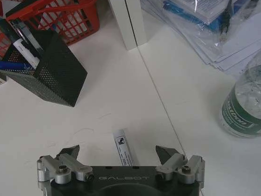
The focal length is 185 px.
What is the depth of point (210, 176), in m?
0.227
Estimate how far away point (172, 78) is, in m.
0.288
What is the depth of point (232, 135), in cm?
23.6
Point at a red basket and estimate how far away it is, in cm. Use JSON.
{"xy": [55, 12], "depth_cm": 29.5}
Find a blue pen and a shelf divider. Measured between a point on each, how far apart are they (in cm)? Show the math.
Blue pen: at (7, 65), depth ~ 25.8 cm
Shelf divider: at (125, 19), depth ~ 26.9 cm
Difference in the image plane ~ 18.1 cm
Depth difference = 26.9 - 25.8 = 1.1 cm
Total distance = sqrt(difference in the image plane**2 + depth difference**2) = sqrt(18.1**2 + 1.1**2) = 18.1 cm
